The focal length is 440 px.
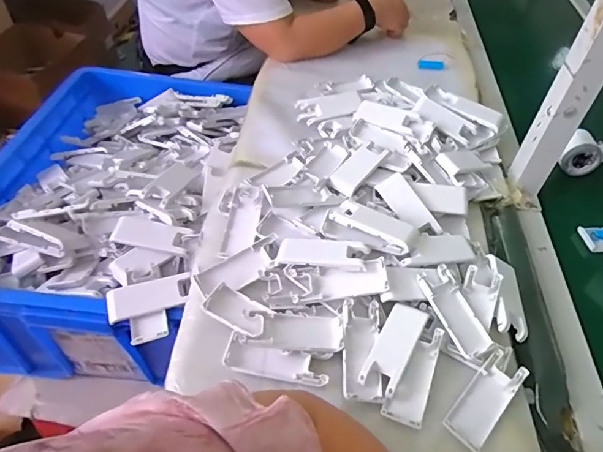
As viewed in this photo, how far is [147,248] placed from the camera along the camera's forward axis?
1.887 feet

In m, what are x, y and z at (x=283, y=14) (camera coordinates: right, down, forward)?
(-0.031, -0.376, 0.787)

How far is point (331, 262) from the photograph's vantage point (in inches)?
19.07

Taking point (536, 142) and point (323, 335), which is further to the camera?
point (536, 142)

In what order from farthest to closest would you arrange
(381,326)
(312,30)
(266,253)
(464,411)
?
1. (312,30)
2. (266,253)
3. (381,326)
4. (464,411)

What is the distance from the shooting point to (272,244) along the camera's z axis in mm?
524

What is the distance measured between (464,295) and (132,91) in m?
0.765

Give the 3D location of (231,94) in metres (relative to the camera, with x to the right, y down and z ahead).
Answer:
(-0.134, -0.255, 0.864)

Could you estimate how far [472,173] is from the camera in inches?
23.79

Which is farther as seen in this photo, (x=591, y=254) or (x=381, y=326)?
(x=591, y=254)

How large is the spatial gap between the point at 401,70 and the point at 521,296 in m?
0.533

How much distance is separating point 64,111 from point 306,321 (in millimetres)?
634

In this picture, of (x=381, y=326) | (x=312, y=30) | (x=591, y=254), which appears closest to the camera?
(x=381, y=326)

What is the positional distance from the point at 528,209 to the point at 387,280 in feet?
0.914

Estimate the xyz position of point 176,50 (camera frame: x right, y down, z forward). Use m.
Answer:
(-0.273, -0.384, 0.990)

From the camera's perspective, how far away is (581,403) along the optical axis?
0.431 m

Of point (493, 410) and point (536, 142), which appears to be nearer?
point (493, 410)

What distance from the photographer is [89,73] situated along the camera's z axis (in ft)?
2.804

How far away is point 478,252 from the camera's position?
53.9 centimetres

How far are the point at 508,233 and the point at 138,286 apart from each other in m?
0.478

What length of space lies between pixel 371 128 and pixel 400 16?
1.309 feet

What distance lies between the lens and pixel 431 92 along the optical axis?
710mm

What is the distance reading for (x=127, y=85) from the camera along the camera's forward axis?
90.1 centimetres
